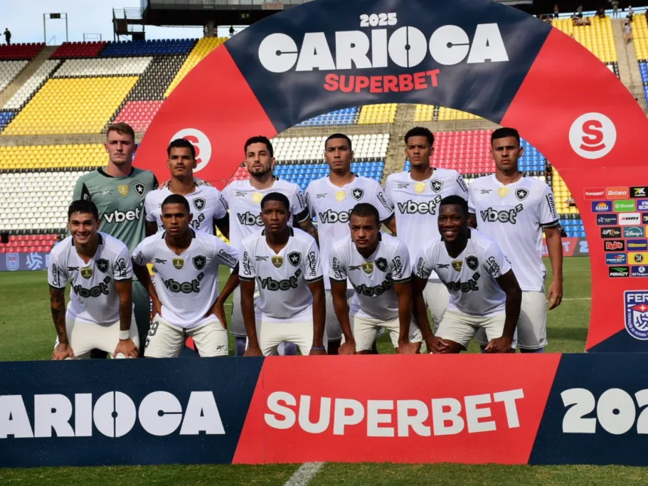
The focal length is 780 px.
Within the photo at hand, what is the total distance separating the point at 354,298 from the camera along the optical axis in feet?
20.3

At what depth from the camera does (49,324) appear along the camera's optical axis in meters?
12.4

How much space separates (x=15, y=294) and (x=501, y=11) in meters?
13.7

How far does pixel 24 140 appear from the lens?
3506 cm

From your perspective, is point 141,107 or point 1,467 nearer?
point 1,467

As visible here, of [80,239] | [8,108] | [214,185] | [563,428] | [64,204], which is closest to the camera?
[563,428]

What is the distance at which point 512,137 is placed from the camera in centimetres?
601

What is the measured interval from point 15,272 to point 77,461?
876 inches

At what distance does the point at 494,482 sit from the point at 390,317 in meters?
1.85

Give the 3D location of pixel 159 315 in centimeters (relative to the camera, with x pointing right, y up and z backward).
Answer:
(-121, -53, -573)

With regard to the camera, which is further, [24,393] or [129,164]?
[129,164]

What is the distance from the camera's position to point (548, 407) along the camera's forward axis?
15.0ft

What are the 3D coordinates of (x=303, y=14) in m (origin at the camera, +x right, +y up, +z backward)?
(-0.19, 2.12, -7.26)

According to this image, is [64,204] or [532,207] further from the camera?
[64,204]

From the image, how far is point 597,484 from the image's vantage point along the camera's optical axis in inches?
164

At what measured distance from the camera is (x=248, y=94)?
7401 millimetres

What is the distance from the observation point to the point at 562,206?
91.7 ft

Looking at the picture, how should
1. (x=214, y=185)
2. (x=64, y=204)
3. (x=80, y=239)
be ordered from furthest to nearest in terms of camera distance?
(x=64, y=204) > (x=214, y=185) > (x=80, y=239)

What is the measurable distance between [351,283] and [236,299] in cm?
130

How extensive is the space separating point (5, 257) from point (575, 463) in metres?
24.6

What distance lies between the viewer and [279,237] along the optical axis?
5.64 metres

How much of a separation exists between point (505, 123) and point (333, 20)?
1.85 metres

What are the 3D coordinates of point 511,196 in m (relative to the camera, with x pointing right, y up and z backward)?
(1.47, 0.36, -6.11)
